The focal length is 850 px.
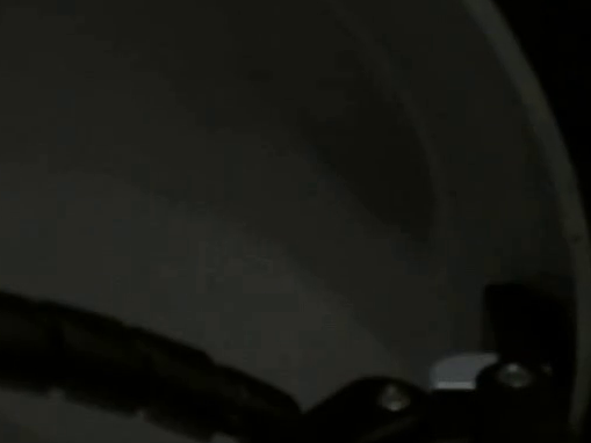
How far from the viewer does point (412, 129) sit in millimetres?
173

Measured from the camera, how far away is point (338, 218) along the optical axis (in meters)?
0.190

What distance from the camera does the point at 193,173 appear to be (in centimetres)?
19.6

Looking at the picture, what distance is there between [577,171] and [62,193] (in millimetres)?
120

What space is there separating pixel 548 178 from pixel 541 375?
3.6 centimetres

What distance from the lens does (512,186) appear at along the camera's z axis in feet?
0.510

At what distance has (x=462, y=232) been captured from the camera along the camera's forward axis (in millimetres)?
175

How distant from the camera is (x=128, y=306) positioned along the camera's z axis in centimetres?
21.0

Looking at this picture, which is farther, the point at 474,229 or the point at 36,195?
the point at 36,195

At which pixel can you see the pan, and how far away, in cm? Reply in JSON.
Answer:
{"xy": [112, 138], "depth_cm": 19.7}

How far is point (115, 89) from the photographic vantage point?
191mm

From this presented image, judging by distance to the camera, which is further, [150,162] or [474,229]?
[150,162]

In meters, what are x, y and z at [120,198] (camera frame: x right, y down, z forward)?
(-0.040, -0.005, 0.202)

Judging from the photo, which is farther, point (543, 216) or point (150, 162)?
point (150, 162)

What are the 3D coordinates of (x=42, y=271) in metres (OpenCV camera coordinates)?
(-0.059, 0.012, 0.210)

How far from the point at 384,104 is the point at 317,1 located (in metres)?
0.024

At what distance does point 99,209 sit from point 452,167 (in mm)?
84

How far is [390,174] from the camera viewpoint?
180mm
